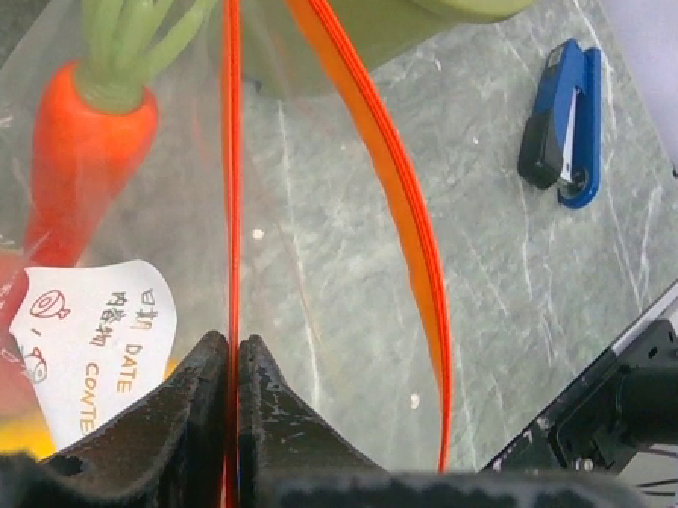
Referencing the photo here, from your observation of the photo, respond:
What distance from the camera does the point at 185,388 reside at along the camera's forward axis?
102 millimetres

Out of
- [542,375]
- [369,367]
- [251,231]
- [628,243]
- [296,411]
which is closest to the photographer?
[296,411]

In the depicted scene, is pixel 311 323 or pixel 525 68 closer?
pixel 311 323

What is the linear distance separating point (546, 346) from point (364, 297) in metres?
0.18

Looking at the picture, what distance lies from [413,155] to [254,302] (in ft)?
0.58

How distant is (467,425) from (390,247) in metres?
0.14

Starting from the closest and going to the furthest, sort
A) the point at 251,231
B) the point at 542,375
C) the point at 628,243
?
the point at 251,231
the point at 542,375
the point at 628,243

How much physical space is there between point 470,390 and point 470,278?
83mm

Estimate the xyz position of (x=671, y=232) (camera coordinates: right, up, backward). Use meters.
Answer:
(0.322, 0.020, -0.682)

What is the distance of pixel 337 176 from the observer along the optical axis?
449 mm

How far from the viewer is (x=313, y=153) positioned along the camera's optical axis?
441 mm

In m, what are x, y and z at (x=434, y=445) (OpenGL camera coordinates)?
(0.064, -0.131, -0.456)

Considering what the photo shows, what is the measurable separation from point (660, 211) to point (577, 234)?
13.8 centimetres

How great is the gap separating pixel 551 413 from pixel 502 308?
92mm

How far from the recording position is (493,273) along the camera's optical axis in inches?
20.50

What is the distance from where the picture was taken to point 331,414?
411 mm

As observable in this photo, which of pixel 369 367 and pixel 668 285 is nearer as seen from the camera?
pixel 369 367

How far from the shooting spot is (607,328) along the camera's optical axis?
593 millimetres

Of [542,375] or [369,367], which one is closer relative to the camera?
[369,367]

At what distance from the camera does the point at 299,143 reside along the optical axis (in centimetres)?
43.6

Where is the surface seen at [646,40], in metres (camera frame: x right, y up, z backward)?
(0.317, 0.223, -0.725)

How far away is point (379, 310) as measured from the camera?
449 mm

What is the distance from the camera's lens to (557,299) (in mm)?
560
